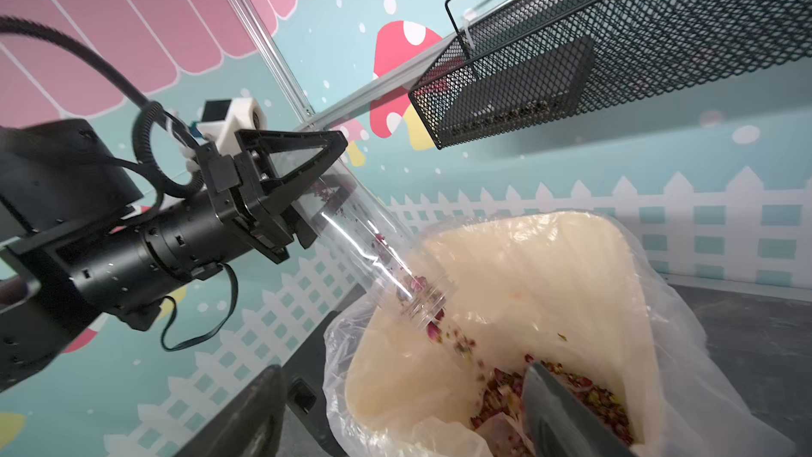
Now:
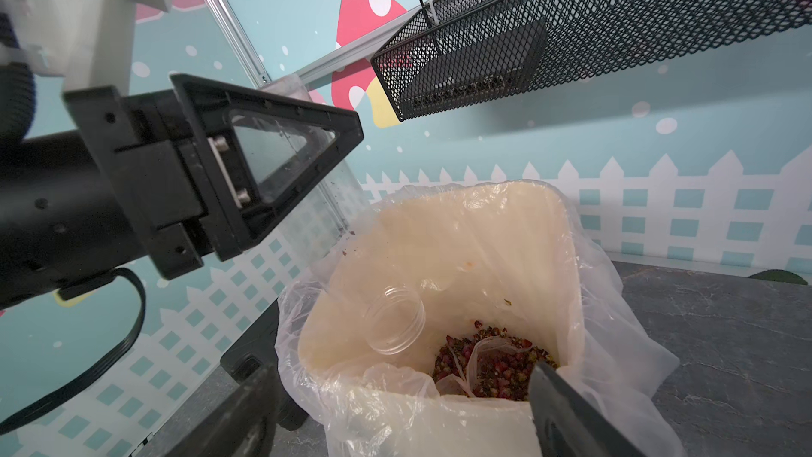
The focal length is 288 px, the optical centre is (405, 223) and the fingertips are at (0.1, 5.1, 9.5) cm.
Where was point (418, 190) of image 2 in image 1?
[459, 220]
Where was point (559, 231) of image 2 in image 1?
[622, 271]
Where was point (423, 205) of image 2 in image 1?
[465, 236]
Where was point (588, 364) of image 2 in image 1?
[673, 446]
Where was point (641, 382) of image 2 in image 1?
out of view
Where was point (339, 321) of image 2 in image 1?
[384, 363]
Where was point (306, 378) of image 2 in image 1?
[354, 427]
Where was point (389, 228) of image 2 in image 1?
[430, 260]
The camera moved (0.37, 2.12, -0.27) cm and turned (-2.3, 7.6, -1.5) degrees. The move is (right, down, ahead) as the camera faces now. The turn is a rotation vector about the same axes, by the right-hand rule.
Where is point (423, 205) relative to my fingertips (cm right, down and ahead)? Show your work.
Match in image 1: (465, 236)
Lens distortion: small, but non-square pixels can throw off triangulation
Estimated depth ~ 33.3 cm
Right of the camera ~ 2.1 cm
Down from the camera ~ -1.9 cm
Offset = (right, down, depth) - fingertips = (2.1, -1.9, 33.3) - (0.1, 5.1, 9.5) = (2.0, -7.0, 23.8) cm
Between the fingers? no
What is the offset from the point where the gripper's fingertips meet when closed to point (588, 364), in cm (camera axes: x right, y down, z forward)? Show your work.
Match in image 1: (673, 446)
Lens distortion: small
Corrected for the turn = (673, 446) rotated by (2.3, -7.6, 1.5) degrees = (598, 413)
Shift in y = 413 - 364 = 49 px
Pixels from centre = 413 - 223 = 190 px
Depth = (focal length * move down - pixels from centre * move ahead) / shift = (288 * 2.12 - 190 * (-0.27)) / 49 = (610.56 - (-51.3)) / 49 = 661.86 / 49 = 13.5 cm
Right of the camera ~ 8.6 cm
Down from the camera ~ 6.2 cm
Offset = (right, down, depth) - fingertips = (8.6, 6.2, 13.5) - (0.1, 5.1, 9.5) = (8.5, 1.1, 4.0) cm
Between the fingers? no
